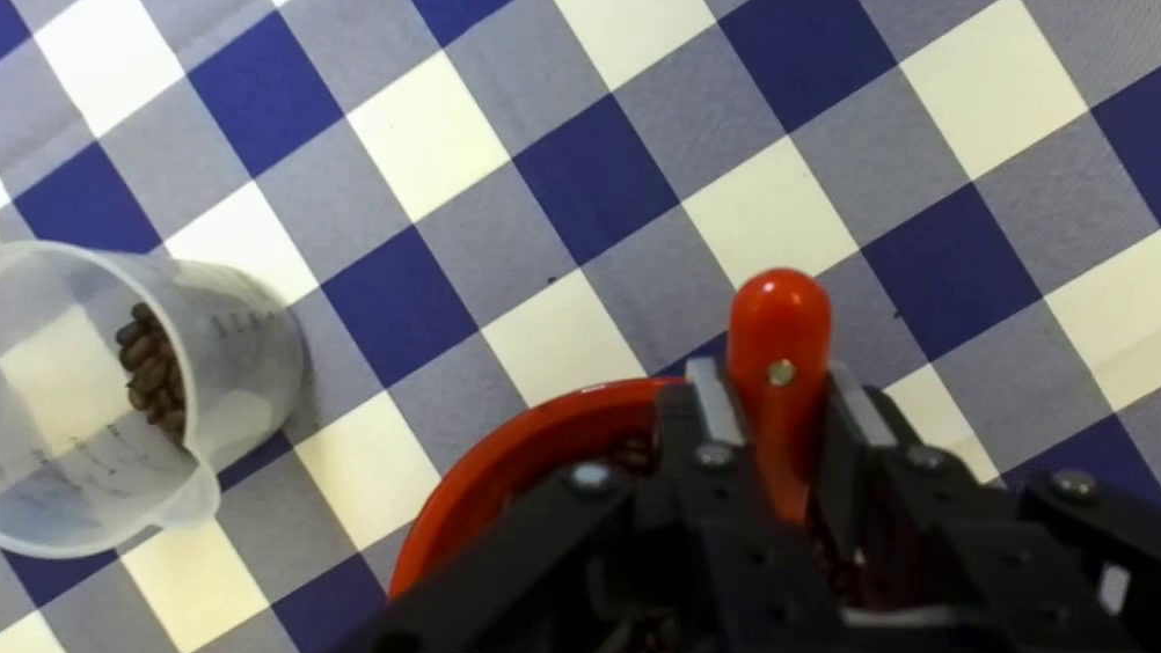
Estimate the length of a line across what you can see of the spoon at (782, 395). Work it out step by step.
Real size ≈ 1.6 cm
Opposite edges: (735, 391), (824, 399)
Size in pixels = √((824 − 735)² + (399 − 391)²) = 89 px
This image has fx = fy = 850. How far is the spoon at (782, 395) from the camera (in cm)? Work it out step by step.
Depth = focal length × real size / size in pixels = 850 × 1.6 / 89 = 15.3 cm
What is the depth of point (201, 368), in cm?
22.3
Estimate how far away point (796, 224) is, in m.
0.276
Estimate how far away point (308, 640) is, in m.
0.309
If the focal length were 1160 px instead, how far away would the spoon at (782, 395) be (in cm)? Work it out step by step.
Depth = focal length × real size / size in pixels = 1160 × 1.6 / 89 = 20.9 cm
